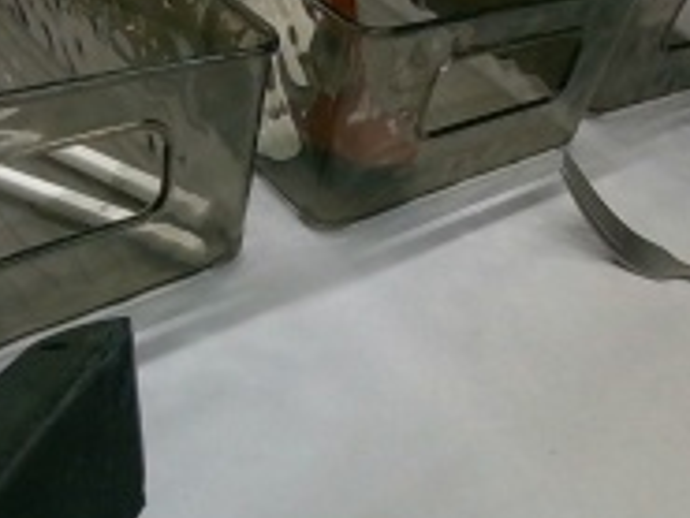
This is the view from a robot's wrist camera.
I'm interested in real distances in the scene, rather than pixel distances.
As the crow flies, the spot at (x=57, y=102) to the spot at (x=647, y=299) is 21.2 cm.
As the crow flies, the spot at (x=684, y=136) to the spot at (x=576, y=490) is 24.1 cm.
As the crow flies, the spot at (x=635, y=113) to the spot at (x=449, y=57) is 18.3 cm.
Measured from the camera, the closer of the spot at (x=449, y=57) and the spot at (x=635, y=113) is the spot at (x=449, y=57).
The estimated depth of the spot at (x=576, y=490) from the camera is 22.2 cm.
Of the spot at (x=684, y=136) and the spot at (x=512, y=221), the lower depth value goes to the spot at (x=512, y=221).
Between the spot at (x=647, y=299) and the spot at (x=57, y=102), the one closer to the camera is the spot at (x=57, y=102).
